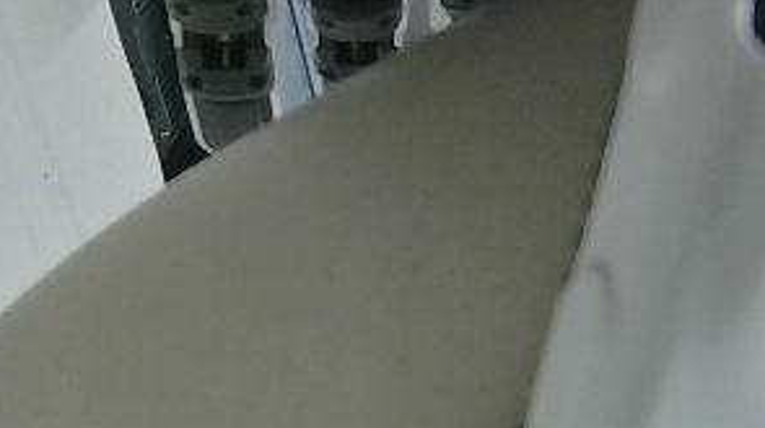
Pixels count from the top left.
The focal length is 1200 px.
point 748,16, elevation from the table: 25.2 cm
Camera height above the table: 24.3 cm
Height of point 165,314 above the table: 19.8 cm
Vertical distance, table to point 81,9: 0.0 cm
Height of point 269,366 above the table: 20.9 cm
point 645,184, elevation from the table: 24.5 cm
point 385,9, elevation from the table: 21.3 cm
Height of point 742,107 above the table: 25.1 cm
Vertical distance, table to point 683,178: 24.7 cm
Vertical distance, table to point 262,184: 21.0 cm
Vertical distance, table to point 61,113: 0.0 cm
